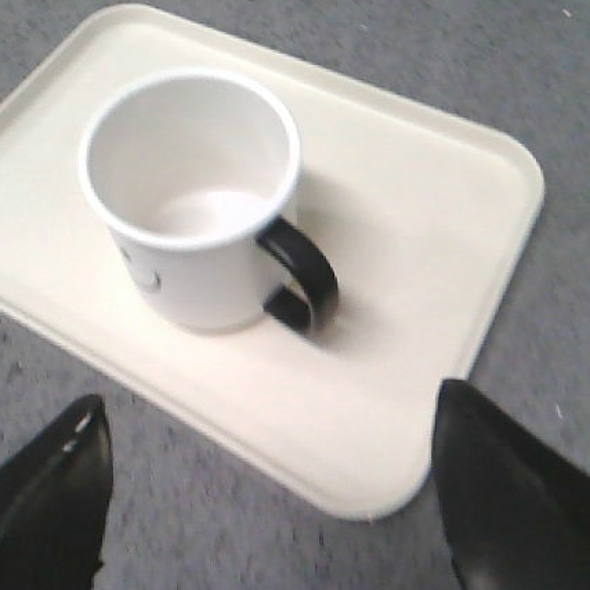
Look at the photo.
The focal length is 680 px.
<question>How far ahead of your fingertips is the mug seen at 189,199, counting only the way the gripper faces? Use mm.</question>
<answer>about 275 millimeters</answer>
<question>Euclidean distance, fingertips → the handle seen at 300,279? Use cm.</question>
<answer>about 17.0 centimeters</answer>
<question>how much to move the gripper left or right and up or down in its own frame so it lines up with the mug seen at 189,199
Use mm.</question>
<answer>left 49 millimeters, down 36 millimeters</answer>
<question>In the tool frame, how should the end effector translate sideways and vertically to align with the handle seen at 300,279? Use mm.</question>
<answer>right 10 millimeters, down 39 millimeters</answer>
